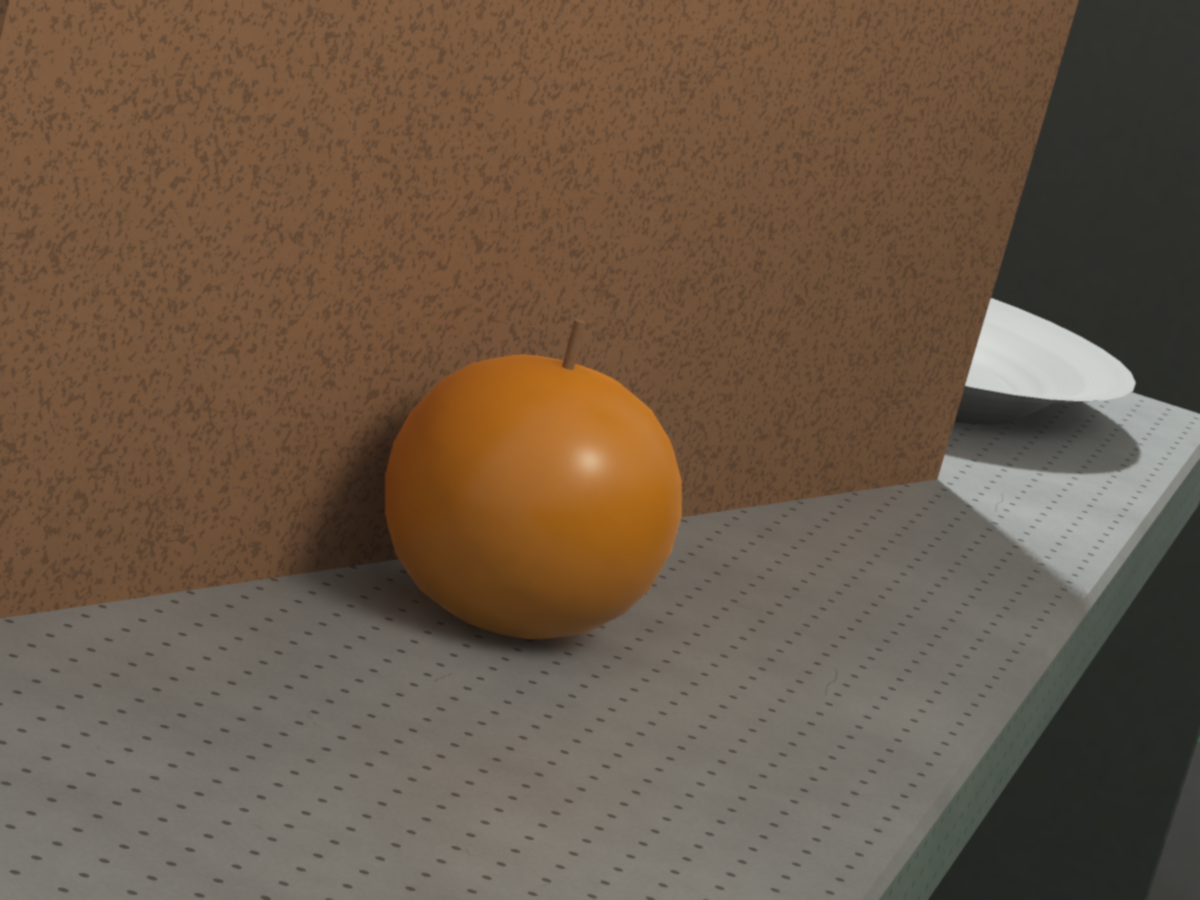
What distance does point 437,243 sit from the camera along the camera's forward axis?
84.2 centimetres

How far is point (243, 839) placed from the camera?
2.270ft

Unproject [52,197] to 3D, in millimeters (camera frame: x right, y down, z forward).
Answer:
(-99, -46, 737)

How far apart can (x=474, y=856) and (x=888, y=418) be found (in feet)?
1.13

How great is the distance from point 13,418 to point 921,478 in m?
0.37

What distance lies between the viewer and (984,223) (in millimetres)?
1039

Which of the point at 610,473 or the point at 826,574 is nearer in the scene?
the point at 610,473

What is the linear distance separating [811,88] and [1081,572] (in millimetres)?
152

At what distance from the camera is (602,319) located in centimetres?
90.6

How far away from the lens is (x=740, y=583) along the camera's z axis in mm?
925

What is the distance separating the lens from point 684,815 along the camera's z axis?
763 millimetres

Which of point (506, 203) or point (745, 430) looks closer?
point (506, 203)

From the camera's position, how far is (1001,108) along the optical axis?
1024 mm

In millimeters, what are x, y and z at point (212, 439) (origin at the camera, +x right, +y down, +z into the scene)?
(-77, -2, 803)

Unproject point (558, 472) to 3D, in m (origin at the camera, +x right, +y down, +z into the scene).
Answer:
(-0.008, 0.004, 0.811)

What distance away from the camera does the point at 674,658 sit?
2.809 feet

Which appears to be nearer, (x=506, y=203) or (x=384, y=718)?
(x=384, y=718)

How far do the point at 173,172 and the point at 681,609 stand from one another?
0.18 m

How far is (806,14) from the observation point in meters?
0.93

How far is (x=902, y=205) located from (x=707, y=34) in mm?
118

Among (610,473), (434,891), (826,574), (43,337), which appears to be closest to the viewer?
(434,891)

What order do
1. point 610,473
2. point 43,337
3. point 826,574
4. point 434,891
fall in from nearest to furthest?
1. point 434,891
2. point 43,337
3. point 610,473
4. point 826,574
